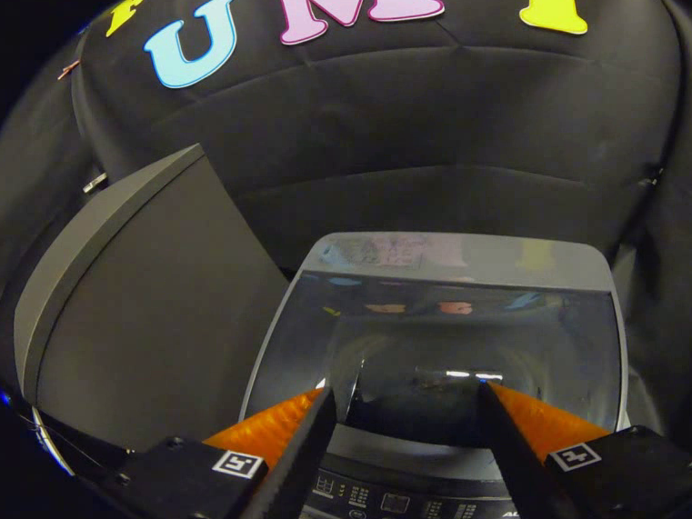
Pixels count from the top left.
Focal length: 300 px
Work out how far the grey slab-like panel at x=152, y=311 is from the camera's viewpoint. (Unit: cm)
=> about 22.9cm
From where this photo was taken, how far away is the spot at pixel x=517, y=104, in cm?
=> about 46.9cm
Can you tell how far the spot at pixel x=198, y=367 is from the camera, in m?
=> about 0.268m
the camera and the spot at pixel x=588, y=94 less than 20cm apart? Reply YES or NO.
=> NO
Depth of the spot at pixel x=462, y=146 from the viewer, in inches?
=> about 23.3in
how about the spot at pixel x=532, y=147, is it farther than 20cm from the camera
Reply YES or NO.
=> YES
